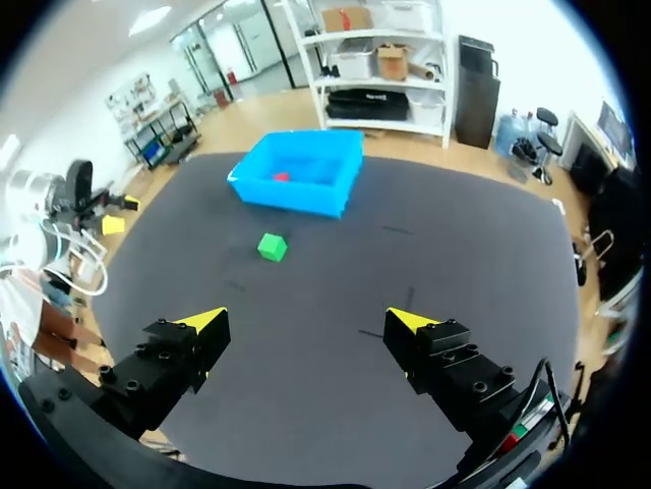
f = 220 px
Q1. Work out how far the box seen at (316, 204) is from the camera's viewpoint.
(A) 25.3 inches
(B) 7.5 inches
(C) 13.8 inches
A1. (C)

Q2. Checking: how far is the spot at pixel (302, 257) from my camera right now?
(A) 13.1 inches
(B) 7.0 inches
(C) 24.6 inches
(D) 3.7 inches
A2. (A)

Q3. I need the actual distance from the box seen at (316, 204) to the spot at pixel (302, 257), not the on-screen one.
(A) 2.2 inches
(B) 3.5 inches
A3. (B)

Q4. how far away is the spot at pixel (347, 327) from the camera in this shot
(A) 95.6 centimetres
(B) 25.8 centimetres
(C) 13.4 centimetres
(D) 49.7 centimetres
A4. (B)

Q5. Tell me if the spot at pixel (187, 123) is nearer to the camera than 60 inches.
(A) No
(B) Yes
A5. (A)

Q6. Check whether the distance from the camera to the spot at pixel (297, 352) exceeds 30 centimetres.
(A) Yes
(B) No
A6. (B)

